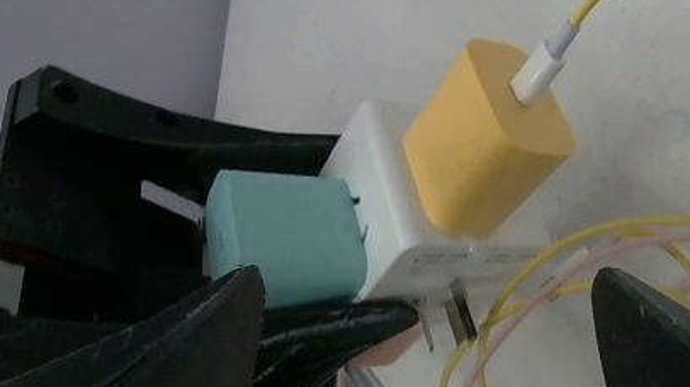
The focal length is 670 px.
1. To push the teal plug at pixel <289, 226> closer to the yellow plug at pixel <481, 150>, which way in the camera image should the gripper shove it, right or left?
Right.
2. If the aim is to nudge the teal plug at pixel <289, 226> so it ends up further from the yellow plug at pixel <481, 150>, should the gripper contact the teal plug at pixel <289, 226> on its right or left side from the camera's perspective?
Right.
